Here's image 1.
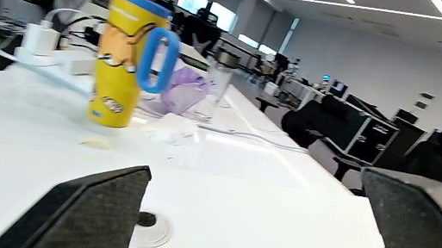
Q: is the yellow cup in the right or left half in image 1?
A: left
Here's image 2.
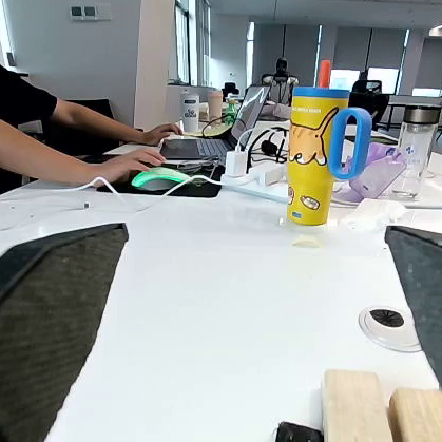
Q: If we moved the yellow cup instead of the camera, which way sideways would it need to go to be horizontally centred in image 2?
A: left
